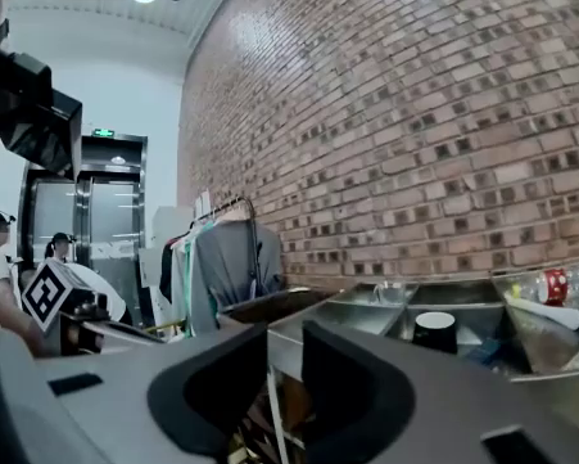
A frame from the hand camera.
- how far away is the black cup at x=435, y=330 from the spot at pixel x=182, y=116
(in feet)
- approx. 13.0 ft
- Estimate how far from the lens the black cup at x=435, y=330 is. (in feet)
- approx. 0.9 ft
- Estimate the camera's range to the spot at pixel x=123, y=100. (in feet)
- approx. 7.7 ft
- Between the spot at pixel x=182, y=116 and the spot at pixel x=182, y=280, what's closest to the camera?
- the spot at pixel x=182, y=280
- Tell me which of the spot at pixel x=203, y=67 and the spot at pixel x=212, y=194 sits nearer to the lens.
- the spot at pixel x=212, y=194
- What distance separates the spot at pixel x=203, y=67 from the spot at pixel x=182, y=280 (feet)?
- approx. 9.7 ft
